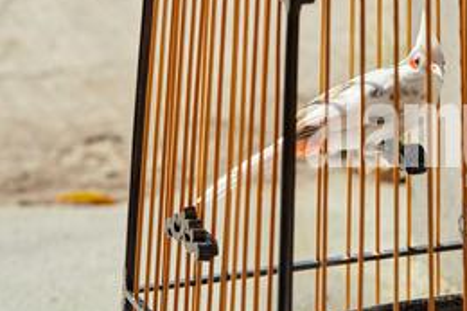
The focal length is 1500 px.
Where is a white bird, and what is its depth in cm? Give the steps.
Position in the image: (351, 112)
Edges: (203, 198), (444, 63)
Apparent span = sqrt((444 - 203)^2 + (198 - 63)^2) = 276 px
Actual span ≈ 18.5 cm
Distance from the camera = focal length * actual span / apparent span = 1500 * 18.5 / 276 = 100.5 cm
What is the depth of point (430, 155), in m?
1.040
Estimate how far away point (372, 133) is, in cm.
102.5
